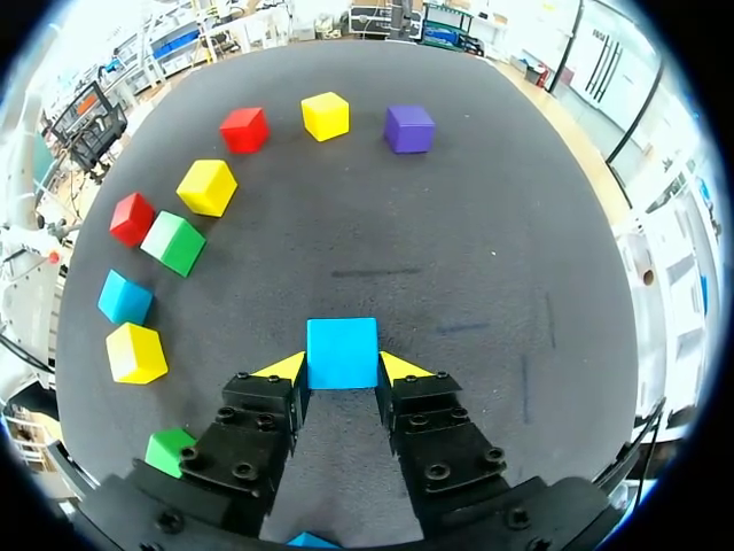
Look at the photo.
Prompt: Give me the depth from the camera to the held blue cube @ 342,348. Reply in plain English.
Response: It's roughly 10.0 centimeters from the lens.

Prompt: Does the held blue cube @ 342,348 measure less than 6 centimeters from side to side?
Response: yes

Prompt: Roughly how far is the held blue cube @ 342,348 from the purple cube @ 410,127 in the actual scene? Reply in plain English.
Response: Estimated: 15.6 centimeters.

